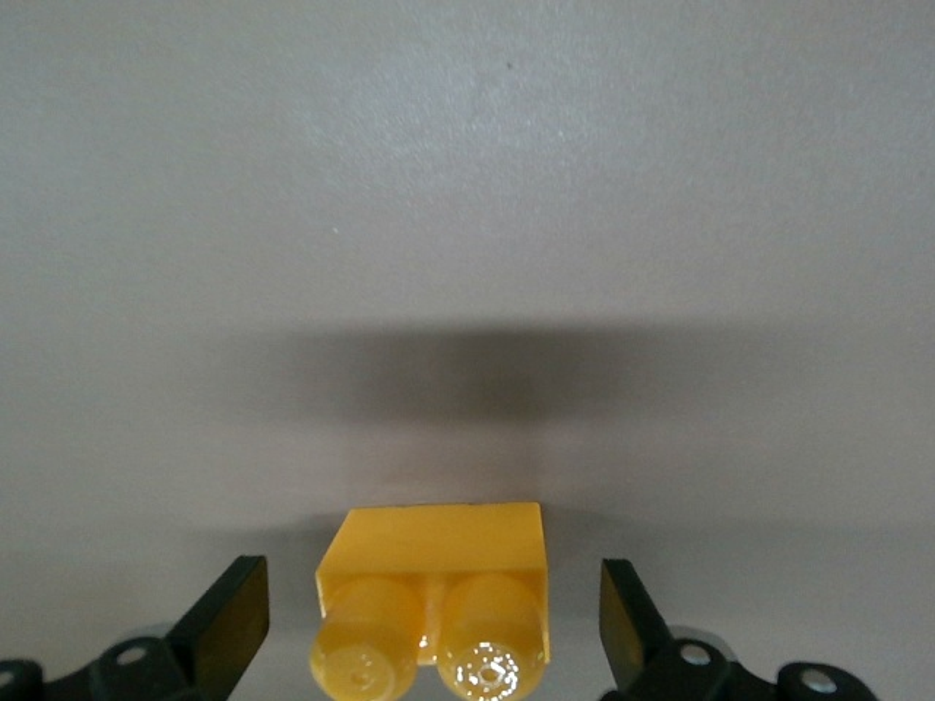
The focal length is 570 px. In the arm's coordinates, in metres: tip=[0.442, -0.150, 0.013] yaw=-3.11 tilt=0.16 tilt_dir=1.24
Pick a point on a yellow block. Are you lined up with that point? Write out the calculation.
Yellow block: at (433, 605)
Where the gripper would land: (436, 570)
Offset right in the picture ≈ 0.001 m
Offset up in the picture ≈ 0.001 m
Picture right, in the arm's axes = (cos(yaw), sin(yaw)) = (cos(-3.11), sin(-3.11)) = (-1.000, -0.032)
Picture up, in the arm's axes = (-sin(yaw), cos(yaw)) = (0.032, -1.000)
Move = offset right × picture right + offset up × picture up = 0.001 × (-1.000, -0.032) + 0.001 × (0.032, -1.000) = (-0.001, -0.001) m
Goal = tip + move = (0.442, -0.150) + (-0.001, -0.001) = (0.441, -0.151) m
Length of the move = √((-0.001)² + (-0.001)²) = 0.001 m
Lined up (within 0.02 m)? 0.001 < 0.02, so yes
